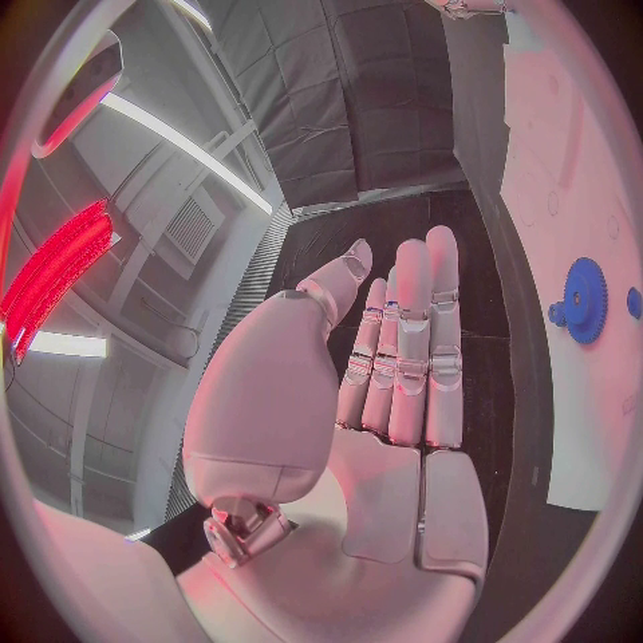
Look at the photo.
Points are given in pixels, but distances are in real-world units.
Going straight from the spot at pixel (371, 223) to the spot at pixel (196, 315) covers 1.6 metres.
The camera's distance to the spot at pixel (196, 315) comes out to 1.4 metres.
From the camera's viewpoint, the farther of the spot at pixel (296, 145) and the spot at pixel (201, 260) is the spot at pixel (201, 260).
In this photo, of the spot at pixel (216, 213) and the spot at pixel (365, 223), the one closer to the camera is the spot at pixel (365, 223).
Of the spot at pixel (371, 223) and the spot at pixel (196, 277), the more remote from the camera is the spot at pixel (196, 277).
